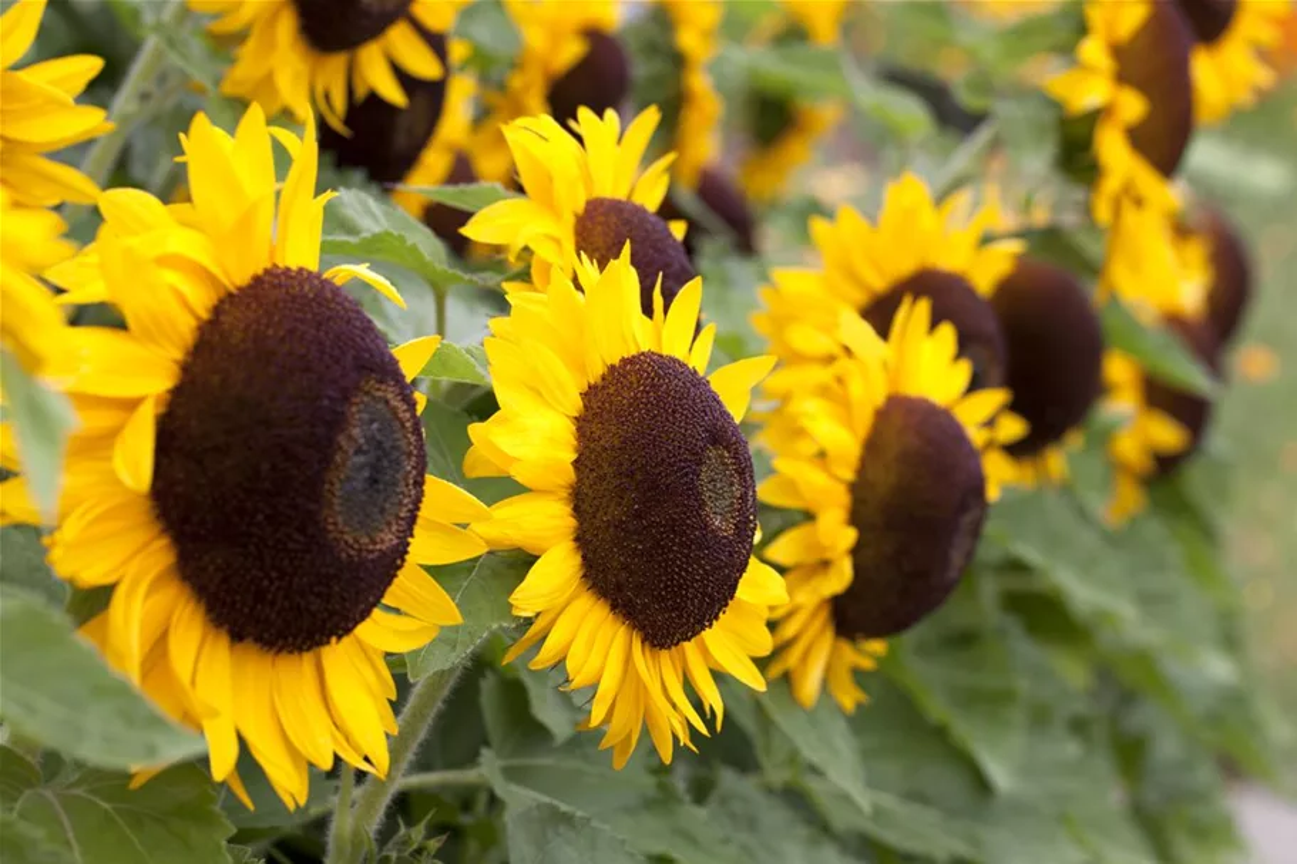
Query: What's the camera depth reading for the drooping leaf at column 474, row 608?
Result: 27.0 inches
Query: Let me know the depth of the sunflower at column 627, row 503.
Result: 27.5 inches
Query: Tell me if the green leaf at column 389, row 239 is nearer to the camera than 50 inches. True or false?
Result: true
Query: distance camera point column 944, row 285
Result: 38.7 inches
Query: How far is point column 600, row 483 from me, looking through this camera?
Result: 27.5 inches
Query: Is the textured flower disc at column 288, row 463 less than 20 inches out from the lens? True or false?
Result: false
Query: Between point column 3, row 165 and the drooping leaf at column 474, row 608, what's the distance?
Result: 8.4 inches
